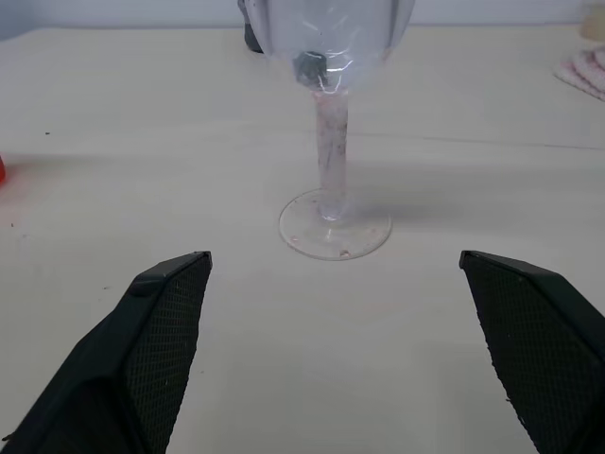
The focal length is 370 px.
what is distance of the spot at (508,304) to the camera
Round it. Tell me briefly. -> 8 centimetres from the camera.
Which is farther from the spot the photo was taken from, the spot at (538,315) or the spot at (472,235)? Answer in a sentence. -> The spot at (472,235) is more distant.
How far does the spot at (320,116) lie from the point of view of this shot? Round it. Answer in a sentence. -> It's 19 centimetres away.
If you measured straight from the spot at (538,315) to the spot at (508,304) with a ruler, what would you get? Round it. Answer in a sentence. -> It comes to 1 centimetre.
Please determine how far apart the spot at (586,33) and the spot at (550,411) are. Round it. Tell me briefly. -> Roughly 66 centimetres.
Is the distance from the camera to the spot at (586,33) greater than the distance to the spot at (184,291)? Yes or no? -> yes
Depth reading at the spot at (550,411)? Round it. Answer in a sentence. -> It's 7 centimetres away.
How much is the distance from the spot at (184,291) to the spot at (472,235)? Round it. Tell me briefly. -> Best guess: 20 centimetres.
